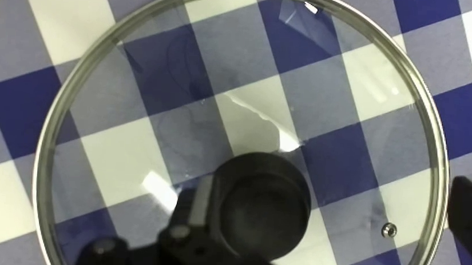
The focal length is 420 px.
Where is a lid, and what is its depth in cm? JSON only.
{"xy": [246, 67], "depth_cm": 25.0}
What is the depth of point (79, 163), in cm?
24.7
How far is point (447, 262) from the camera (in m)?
0.281
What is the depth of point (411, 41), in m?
0.259
